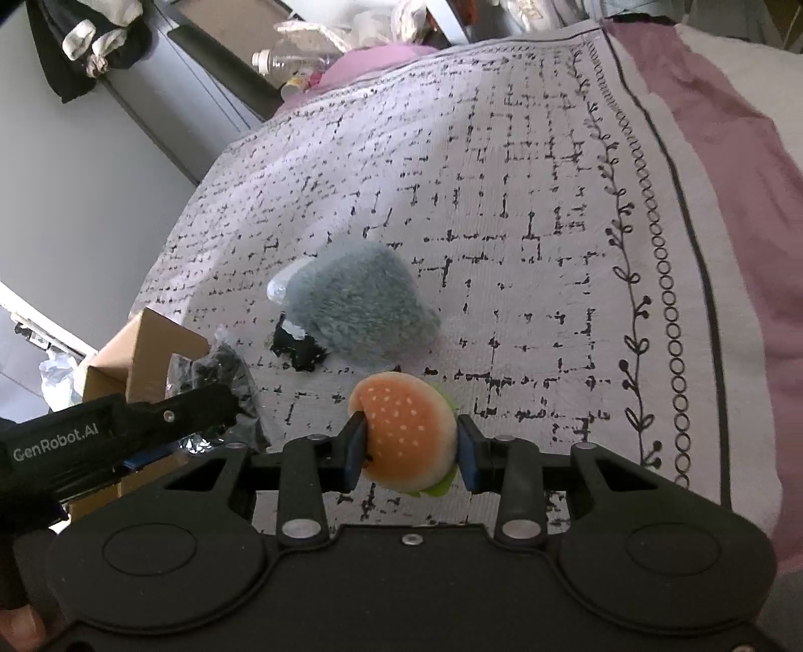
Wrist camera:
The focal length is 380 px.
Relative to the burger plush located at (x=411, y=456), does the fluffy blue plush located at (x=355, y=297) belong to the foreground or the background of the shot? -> the background
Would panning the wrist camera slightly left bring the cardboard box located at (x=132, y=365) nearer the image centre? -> yes
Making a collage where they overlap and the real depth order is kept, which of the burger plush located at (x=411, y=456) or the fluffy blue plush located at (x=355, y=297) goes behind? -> the fluffy blue plush
